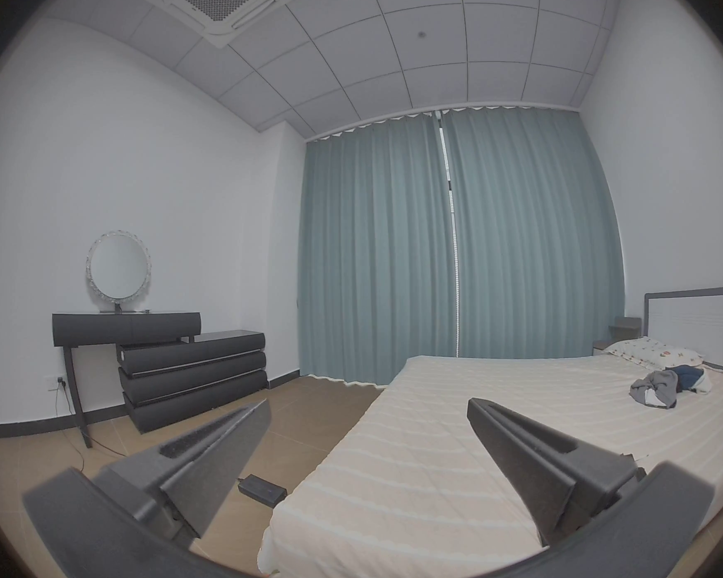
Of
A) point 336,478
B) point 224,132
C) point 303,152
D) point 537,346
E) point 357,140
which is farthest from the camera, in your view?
point 303,152

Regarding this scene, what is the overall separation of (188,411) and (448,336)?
6.878 ft

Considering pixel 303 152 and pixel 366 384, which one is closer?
pixel 366 384

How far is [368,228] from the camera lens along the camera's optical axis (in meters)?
2.072

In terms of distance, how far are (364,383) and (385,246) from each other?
4.432ft

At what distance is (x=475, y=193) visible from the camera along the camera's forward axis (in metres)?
1.719

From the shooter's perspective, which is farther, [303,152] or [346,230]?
[303,152]

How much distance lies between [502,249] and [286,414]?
7.155 ft

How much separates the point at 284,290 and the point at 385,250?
110.1cm

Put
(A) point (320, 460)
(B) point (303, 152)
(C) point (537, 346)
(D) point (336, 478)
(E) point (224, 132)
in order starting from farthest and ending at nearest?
(B) point (303, 152) → (E) point (224, 132) → (C) point (537, 346) → (A) point (320, 460) → (D) point (336, 478)

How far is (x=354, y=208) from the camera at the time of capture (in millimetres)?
2146

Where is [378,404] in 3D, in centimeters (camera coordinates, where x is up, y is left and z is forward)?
(-45.1, -6.6, 76.7)

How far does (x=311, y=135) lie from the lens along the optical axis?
7.857 feet

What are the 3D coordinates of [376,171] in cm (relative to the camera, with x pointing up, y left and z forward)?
(123.3, -15.5, 209.4)

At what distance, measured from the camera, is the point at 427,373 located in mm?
1156

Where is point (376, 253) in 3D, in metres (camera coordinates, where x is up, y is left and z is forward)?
(0.336, -0.139, 2.014)

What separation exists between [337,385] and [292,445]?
1047mm

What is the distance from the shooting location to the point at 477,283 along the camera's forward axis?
1682mm

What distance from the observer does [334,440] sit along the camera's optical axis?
3.585 ft

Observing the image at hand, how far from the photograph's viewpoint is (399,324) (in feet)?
6.215

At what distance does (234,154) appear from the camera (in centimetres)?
189.7

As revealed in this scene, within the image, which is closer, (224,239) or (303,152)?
(224,239)

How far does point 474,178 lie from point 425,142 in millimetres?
640
